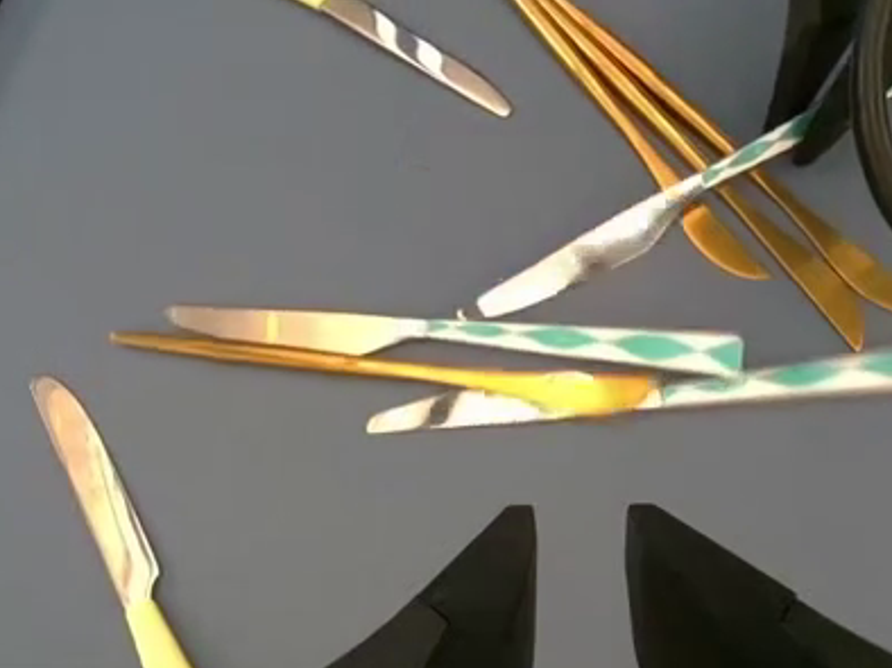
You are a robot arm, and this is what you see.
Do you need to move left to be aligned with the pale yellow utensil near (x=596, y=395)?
no
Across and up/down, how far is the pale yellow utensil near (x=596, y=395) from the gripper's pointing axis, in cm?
right: 2.2 / down: 3.5
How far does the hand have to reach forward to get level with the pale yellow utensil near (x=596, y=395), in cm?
16.3
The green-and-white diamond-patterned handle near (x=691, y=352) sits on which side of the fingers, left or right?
right
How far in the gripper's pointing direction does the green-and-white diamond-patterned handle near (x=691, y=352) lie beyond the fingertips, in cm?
17.1
